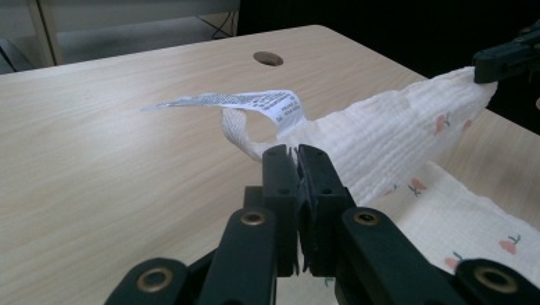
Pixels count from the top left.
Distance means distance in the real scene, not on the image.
Pixel (424, 275) and pixel (125, 103) sit about 13 in from each other.
The camera is separated from pixel (261, 132) by 13 in.
The 3D distance between pixel (156, 251) and pixel (261, 132) comes to 7 in.
From the viewpoint, pixel (14, 129) is farther than pixel (156, 251) by approximately 2 in.
The range from the camera to pixel (424, 275) is 2 in.
Looking through the camera, pixel (125, 103) is about 13 in away.
